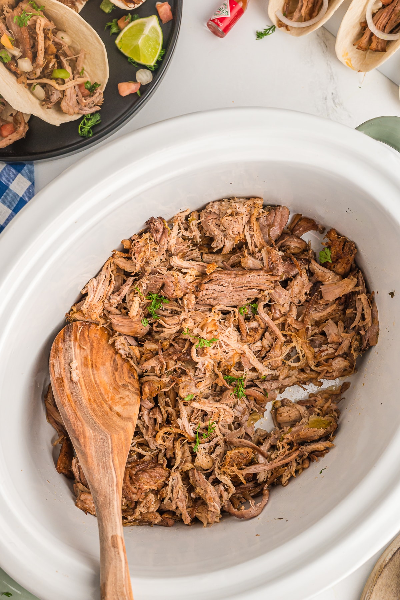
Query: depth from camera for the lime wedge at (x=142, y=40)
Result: 47.3 cm.
